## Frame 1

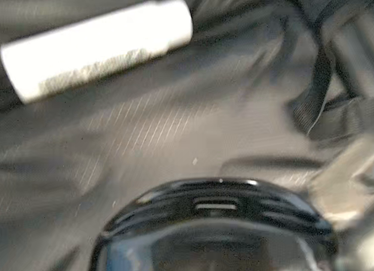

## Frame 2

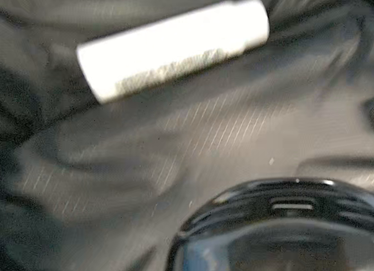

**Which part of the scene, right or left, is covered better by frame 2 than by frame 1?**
left

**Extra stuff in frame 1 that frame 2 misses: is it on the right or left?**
right

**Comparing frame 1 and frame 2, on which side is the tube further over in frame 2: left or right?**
right

